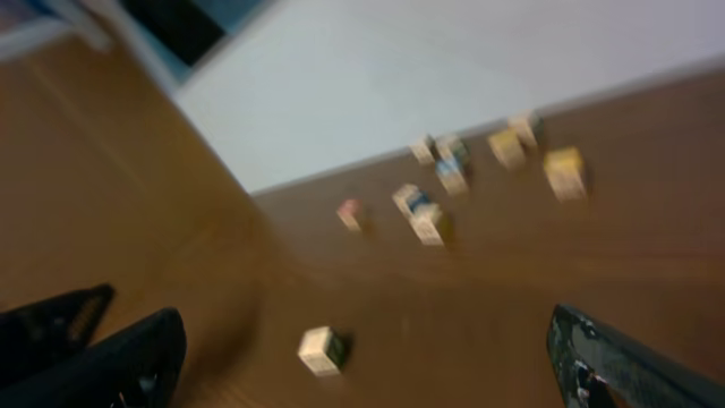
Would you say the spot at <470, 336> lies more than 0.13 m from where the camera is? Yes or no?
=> Yes
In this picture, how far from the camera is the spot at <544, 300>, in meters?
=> About 0.295 m from the camera.
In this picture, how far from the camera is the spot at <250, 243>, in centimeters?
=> The spot at <250, 243> sits about 76.9 cm away.
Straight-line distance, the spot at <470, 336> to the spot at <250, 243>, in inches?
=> Roughly 22.2 in.
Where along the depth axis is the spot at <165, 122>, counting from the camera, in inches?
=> Around 38.2 in.
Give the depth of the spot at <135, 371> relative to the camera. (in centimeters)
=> Around 7.6 cm.
